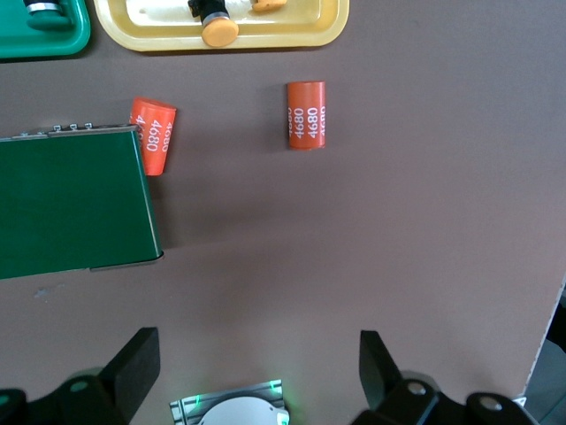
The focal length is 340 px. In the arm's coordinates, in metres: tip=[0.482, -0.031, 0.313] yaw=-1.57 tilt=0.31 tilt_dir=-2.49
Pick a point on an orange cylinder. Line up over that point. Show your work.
Orange cylinder: at (305, 95)
Spot straight below the gripper: (227, 176)
Offset right in the picture ≈ 0.095 m
Offset up in the picture ≈ 0.102 m
Picture right, in the arm's axes = (cos(yaw), sin(yaw)) = (cos(-1.57), sin(-1.57)) = (0.001, -1.000)
Picture up, in the arm's axes = (-sin(yaw), cos(yaw)) = (1.000, 0.001)
Move = offset right * picture right + offset up * picture up = 0.095 * (0.001, -1.000) + 0.102 * (1.000, 0.001) = (0.102, -0.095) m
New position = tip + move = (0.482, -0.031) + (0.102, -0.095) = (0.584, -0.126) m
Length of the move = sqrt(0.102^2 + (-0.095)^2) = 0.139 m
Already lined up (within 0.02 m)? 0.139 >= 0.02, so no
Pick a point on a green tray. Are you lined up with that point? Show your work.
Green tray: at (77, 212)
Spot straight below the gripper: (227, 176)
Offset right in the picture ≈ -0.166 m
Offset up in the picture ≈ -0.013 m
Picture right, in the arm's axes = (cos(yaw), sin(yaw)) = (cos(-1.57), sin(-1.57)) = (0.001, -1.000)
Picture up, in the arm's axes = (-sin(yaw), cos(yaw)) = (1.000, 0.001)
Move = offset right * picture right + offset up * picture up = -0.166 * (0.001, -1.000) + (-0.013) * (1.000, 0.001) = (-0.013, 0.166) m
New position = tip + move = (0.482, -0.031) + (-0.013, 0.166) = (0.469, 0.135) m
Length of the move = sqrt((-0.013)^2 + 0.166^2) = 0.167 m
Lined up (within 0.02 m)? 0.167 >= 0.02, so no
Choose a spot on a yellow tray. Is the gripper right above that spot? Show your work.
Yellow tray: at (142, 26)
Spot straight below the gripper: (227, 176)
Offset right in the picture ≈ -0.081 m
Offset up in the picture ≈ 0.175 m
Picture right, in the arm's axes = (cos(yaw), sin(yaw)) = (cos(-1.57), sin(-1.57)) = (0.001, -1.000)
Picture up, in the arm's axes = (-sin(yaw), cos(yaw)) = (1.000, 0.001)
Move = offset right * picture right + offset up * picture up = -0.081 * (0.001, -1.000) + 0.175 * (1.000, 0.001) = (0.175, 0.081) m
New position = tip + move = (0.482, -0.031) + (0.175, 0.081) = (0.657, 0.050) m
Length of the move = sqrt(0.175^2 + 0.081^2) = 0.193 m
Lined up (within 0.02 m)? 0.193 >= 0.02, so no
